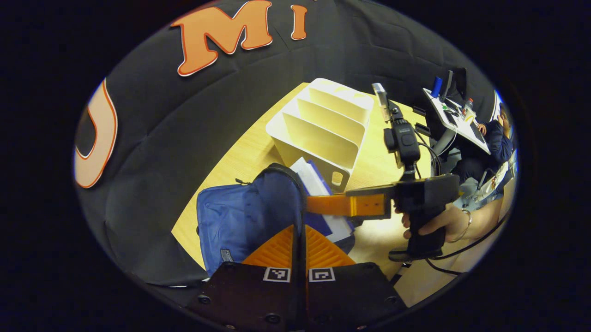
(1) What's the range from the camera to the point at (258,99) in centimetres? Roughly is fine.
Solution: 58 centimetres
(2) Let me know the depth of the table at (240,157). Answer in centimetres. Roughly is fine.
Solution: 56 centimetres
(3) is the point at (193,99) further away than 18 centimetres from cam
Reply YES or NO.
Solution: YES
